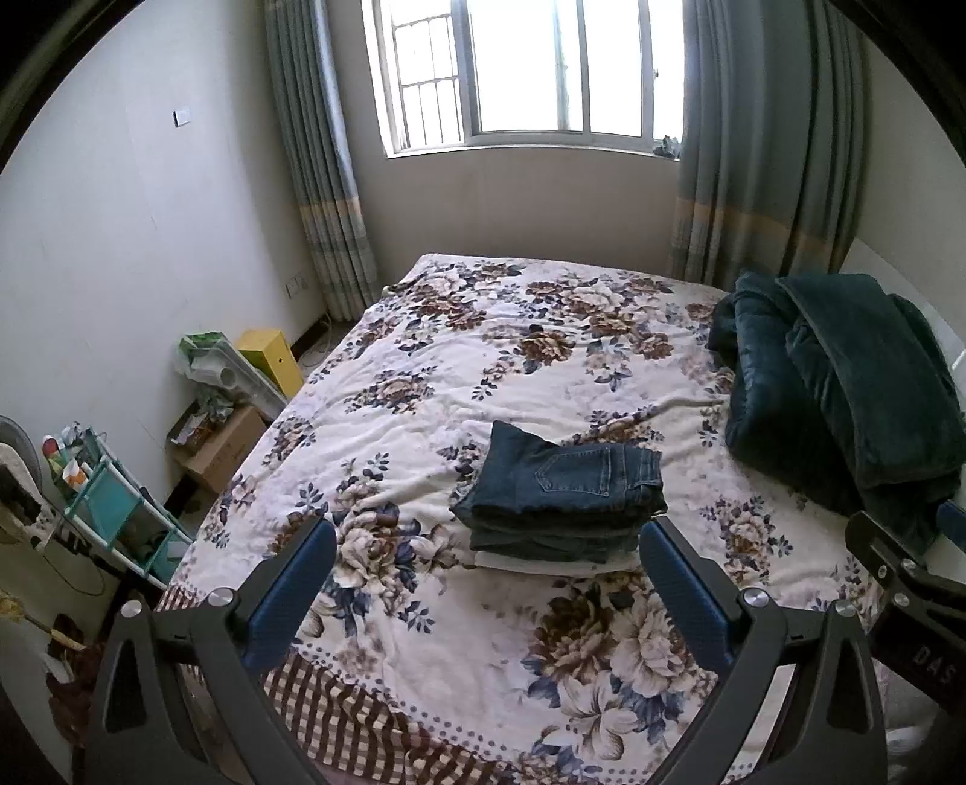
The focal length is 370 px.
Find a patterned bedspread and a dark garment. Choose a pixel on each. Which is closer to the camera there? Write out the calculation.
Patterned bedspread: at (430, 666), depth ≈ 47.2 cm
Dark garment: at (541, 500), depth ≈ 53.1 cm
Depths: 47.2 < 53.1
Answer: patterned bedspread
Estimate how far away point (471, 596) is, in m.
0.56
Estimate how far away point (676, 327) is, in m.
1.04
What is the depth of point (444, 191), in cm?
153.0
